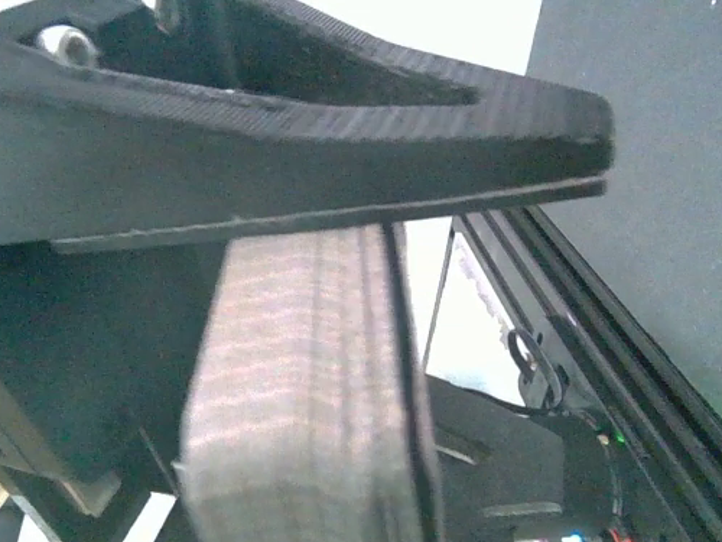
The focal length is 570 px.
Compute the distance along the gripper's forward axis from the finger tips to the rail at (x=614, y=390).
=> The axial distance from the jaws to the rail at (x=614, y=390) is 17.8cm.
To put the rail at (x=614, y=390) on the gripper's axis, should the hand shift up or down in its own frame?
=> To aim directly at the rail at (x=614, y=390), the end effector must shift, in its own frame, down.
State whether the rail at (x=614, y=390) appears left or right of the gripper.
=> The lateral correction needed for the rail at (x=614, y=390) is to the right.
